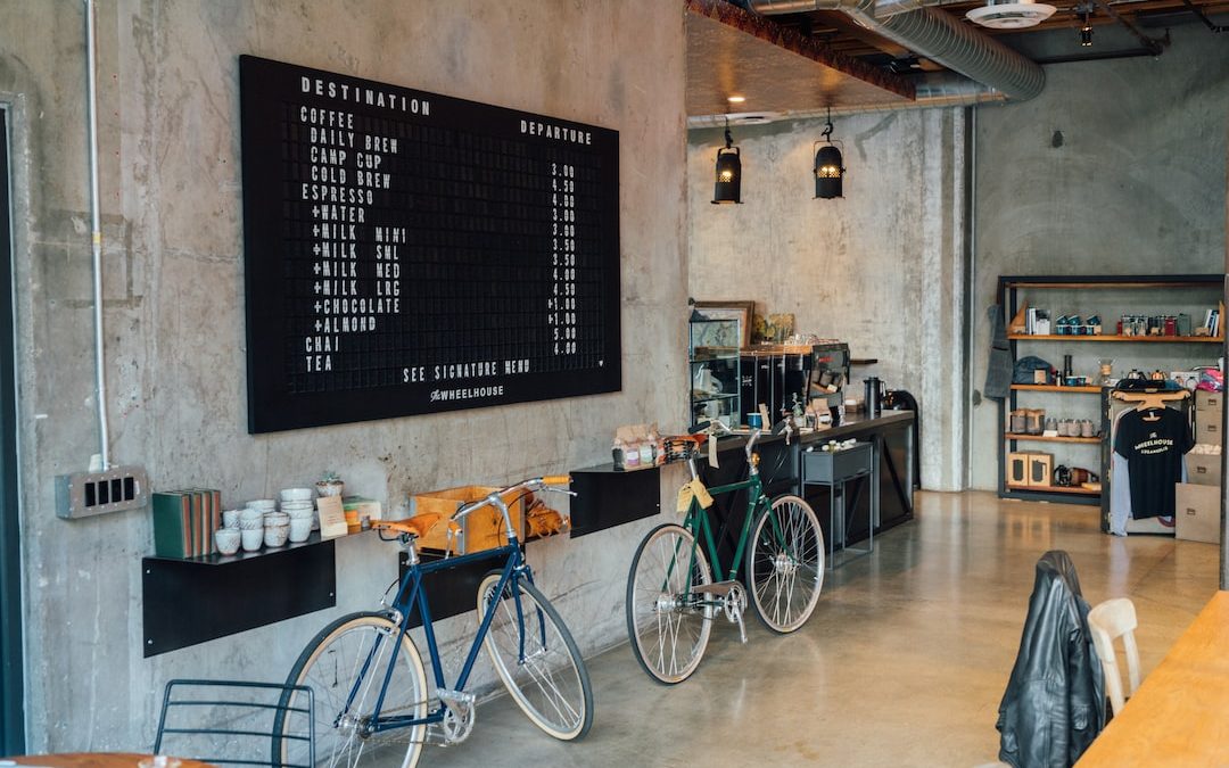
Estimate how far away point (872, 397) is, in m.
9.53
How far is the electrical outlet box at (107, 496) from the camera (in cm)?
364.5
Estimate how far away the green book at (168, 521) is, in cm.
377.1
